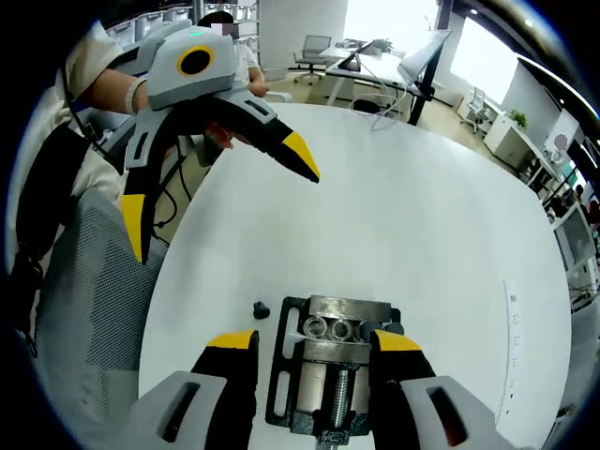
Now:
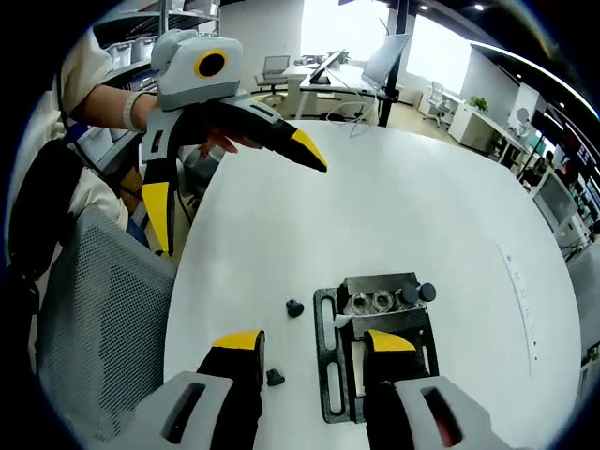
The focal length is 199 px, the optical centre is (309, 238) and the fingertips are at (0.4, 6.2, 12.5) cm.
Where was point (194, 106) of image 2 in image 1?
[184, 102]
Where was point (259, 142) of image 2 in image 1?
[251, 141]
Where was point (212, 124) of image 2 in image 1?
[208, 117]
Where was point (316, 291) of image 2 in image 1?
[286, 298]
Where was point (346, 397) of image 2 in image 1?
[289, 406]
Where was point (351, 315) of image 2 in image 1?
[305, 336]
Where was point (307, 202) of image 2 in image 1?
[304, 201]
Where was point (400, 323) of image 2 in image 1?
[355, 356]
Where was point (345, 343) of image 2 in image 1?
[298, 358]
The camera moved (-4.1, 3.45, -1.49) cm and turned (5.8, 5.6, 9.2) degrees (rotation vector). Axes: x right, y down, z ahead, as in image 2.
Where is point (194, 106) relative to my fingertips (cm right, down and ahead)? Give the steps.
In image 1: (184, 102)
Lens distortion: too large to triangulate
Depth ≈ 13.1 cm
Right of the camera ≈ -10.6 cm
Down from the camera ≈ -12.3 cm
From the fingertips = (right, down, depth) - fingertips = (-10.6, -12.3, 13.1) - (0.4, 6.2, 12.5) = (-11.0, -18.5, 0.6) cm
Would closing now pinch that exact spot? no
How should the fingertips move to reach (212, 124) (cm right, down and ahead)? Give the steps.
In image 1: (208, 117)
Lens distortion: too large to triangulate
Depth ≈ 17.1 cm
Right of the camera ≈ -10.5 cm
Down from the camera ≈ -12.5 cm
From the fingertips = (right, down, depth) - fingertips = (-10.5, -12.5, 17.1) - (0.4, 6.2, 12.5) = (-10.9, -18.7, 4.6) cm
Would closing now pinch that exact spot? no
